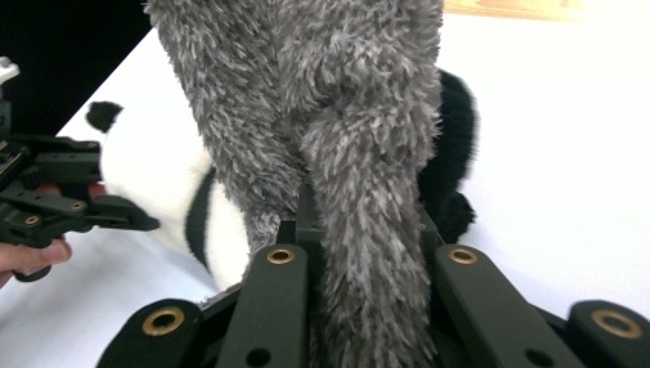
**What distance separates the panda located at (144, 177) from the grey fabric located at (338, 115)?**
About 16.2 centimeters

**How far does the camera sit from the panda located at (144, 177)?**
About 19.8 centimeters

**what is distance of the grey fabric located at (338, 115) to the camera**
About 7.9 centimeters

